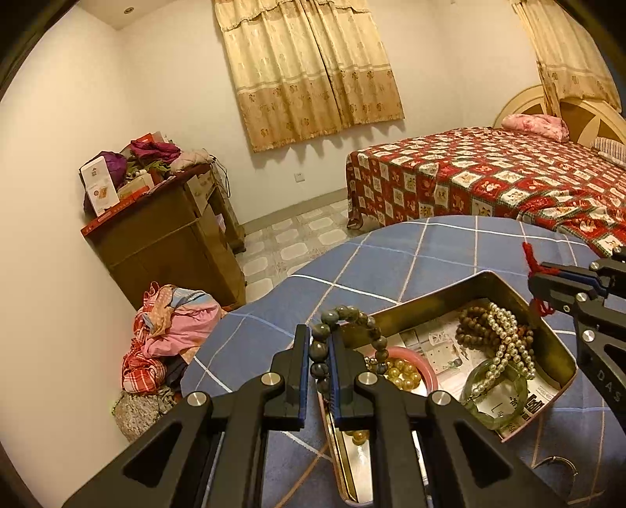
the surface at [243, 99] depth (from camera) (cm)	155
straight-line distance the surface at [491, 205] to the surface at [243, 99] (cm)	195
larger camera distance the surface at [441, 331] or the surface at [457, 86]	surface at [457, 86]
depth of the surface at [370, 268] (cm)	33
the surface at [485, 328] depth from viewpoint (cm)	18
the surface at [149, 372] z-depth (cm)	73
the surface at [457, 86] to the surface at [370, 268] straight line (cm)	311
